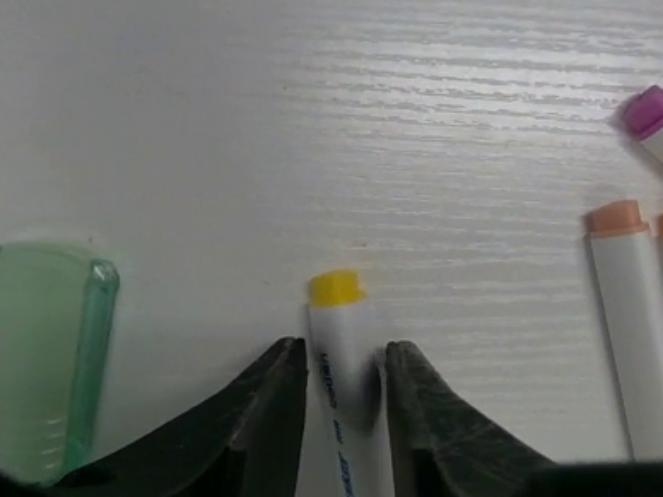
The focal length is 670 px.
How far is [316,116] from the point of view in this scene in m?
0.15

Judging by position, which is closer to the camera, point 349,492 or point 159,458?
point 159,458

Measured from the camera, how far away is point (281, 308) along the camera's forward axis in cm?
15.0

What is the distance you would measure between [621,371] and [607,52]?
73 millimetres

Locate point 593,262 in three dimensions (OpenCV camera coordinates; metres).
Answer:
(0.060, 0.003, 0.150)

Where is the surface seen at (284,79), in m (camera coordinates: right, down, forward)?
(-0.010, -0.037, 0.150)

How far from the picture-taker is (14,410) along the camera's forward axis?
0.14 meters

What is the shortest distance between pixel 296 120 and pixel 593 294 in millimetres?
78

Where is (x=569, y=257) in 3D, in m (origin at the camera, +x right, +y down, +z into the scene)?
(0.055, 0.002, 0.151)

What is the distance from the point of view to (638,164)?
151 mm

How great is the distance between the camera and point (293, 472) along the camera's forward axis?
0.14 meters

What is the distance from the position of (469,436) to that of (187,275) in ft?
0.27

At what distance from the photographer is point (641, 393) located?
5.77 inches

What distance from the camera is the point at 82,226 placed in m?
0.15

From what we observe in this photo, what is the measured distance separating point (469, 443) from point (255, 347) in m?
0.07

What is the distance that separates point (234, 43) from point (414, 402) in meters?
0.09

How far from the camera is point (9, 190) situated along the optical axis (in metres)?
0.15

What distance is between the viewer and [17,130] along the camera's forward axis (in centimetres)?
14.9

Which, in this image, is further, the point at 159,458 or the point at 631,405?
the point at 631,405

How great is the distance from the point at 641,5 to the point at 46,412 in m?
0.16
